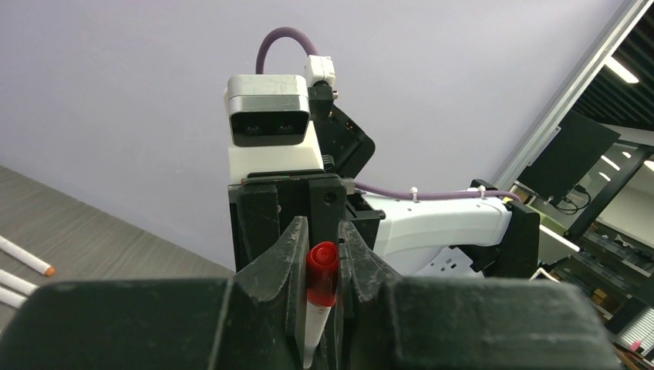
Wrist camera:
Estimate depth: the table at (100, 245).
55.7 centimeters
How far away does the spot at (638, 201) sit from the point where this was shot?
205.7 centimeters
Give me the direct distance from the spot at (302, 227) to the table at (100, 245).
57.2 centimeters
Depth comparison between the spot at (298, 317) and the spot at (153, 95): which is farther?
the spot at (153, 95)
Give an estimate of the distance between the spot at (153, 95) and the spot at (388, 68).
44.2 centimeters
Taking depth into account, what's the distance between the spot at (638, 201) and the spot at (631, 113)?
64.5 centimeters
